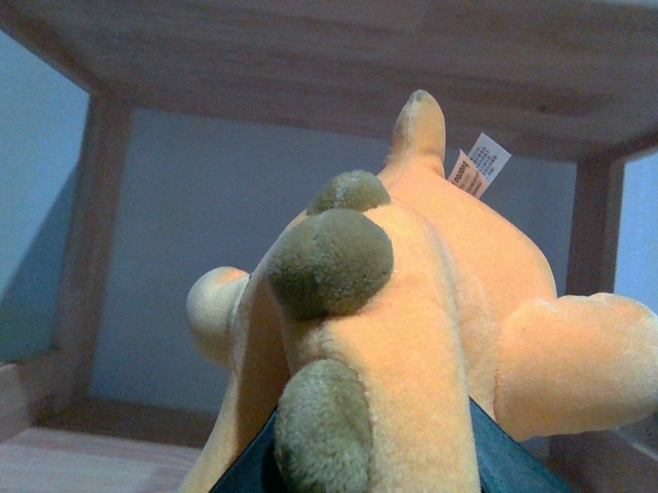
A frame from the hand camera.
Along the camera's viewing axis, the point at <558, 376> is 12.1 cm out.
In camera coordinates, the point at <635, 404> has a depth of 12.1 cm.
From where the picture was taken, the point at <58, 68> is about 40.9 cm away.
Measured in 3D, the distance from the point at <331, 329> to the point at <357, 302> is 0.6 cm.
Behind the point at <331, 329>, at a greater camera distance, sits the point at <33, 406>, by 36.8 cm.
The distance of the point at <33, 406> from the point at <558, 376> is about 51.5 cm.
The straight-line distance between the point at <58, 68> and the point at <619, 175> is 63.6 cm.
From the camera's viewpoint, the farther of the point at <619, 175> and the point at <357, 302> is the point at <619, 175>.
